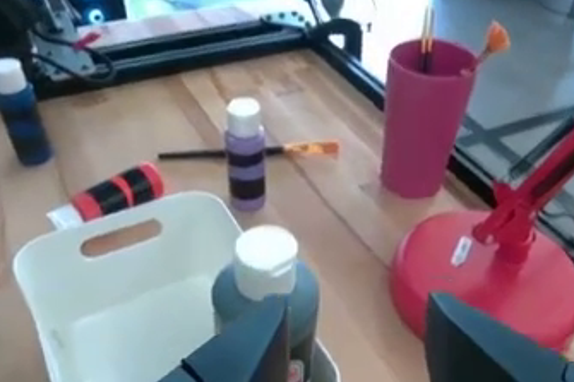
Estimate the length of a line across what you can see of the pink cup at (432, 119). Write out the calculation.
Physical size ≈ 6.4 cm
Edges: (385, 116), (460, 121)
Apparent size = √((460 - 385)² + (121 - 116)²) = 75 px
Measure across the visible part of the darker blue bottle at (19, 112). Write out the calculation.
Physical size ≈ 10.3 cm
Edges: (3, 59), (35, 166)
Apparent size = √((35 - 3)² + (166 - 59)²) = 112 px
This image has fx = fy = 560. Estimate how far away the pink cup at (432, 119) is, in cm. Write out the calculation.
Distance from the camera = focal length · physical size / apparent size = 560 · 6.4 / 75 = 47.8 cm
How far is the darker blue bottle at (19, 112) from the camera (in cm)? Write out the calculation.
Distance from the camera = focal length · physical size / apparent size = 560 · 10.3 / 112 = 51.5 cm
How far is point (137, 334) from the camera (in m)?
0.399
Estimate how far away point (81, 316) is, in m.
0.404
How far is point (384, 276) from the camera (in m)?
0.455
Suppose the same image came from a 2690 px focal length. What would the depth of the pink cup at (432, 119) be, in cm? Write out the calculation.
Distance from the camera = focal length · physical size / apparent size = 2690 · 6.4 / 75 = 229.5 cm
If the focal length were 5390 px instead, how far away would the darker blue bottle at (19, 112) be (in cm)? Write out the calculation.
Distance from the camera = focal length · physical size / apparent size = 5390 · 10.3 / 112 = 495.7 cm
